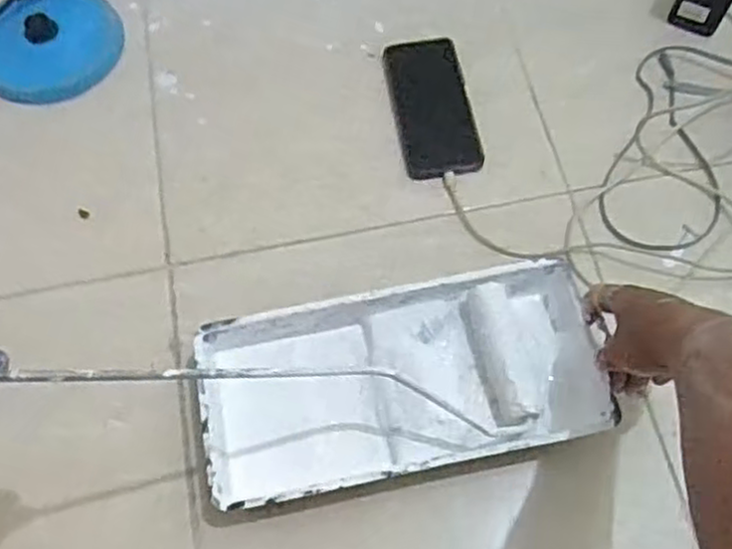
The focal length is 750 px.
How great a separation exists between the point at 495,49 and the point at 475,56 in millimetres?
24

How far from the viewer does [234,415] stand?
632 mm

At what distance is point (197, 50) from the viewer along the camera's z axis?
32.89 inches

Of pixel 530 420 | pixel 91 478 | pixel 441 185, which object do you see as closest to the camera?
pixel 530 420

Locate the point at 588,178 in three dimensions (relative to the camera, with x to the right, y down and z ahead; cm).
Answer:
(22.5, -9.7, 75.4)

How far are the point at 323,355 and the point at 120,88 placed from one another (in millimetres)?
395

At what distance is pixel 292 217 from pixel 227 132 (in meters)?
0.121

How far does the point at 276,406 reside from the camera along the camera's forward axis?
2.092 ft

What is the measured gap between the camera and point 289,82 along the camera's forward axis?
0.819 m

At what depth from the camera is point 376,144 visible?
0.784 metres

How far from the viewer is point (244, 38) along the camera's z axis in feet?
2.773

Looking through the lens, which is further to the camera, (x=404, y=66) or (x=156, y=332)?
(x=404, y=66)

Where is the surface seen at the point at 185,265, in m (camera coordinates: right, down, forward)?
(-0.176, -0.009, 0.729)

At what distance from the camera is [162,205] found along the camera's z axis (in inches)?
29.61

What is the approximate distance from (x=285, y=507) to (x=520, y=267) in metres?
0.280

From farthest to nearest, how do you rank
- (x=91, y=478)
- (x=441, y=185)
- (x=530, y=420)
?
(x=441, y=185), (x=91, y=478), (x=530, y=420)

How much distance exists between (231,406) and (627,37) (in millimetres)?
580

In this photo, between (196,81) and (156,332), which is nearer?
(156,332)

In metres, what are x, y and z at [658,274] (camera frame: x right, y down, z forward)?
(0.280, 0.000, 0.709)

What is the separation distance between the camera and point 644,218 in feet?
2.390

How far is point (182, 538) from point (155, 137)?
1.332 feet

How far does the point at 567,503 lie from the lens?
24.32 inches

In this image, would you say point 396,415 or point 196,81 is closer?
point 396,415
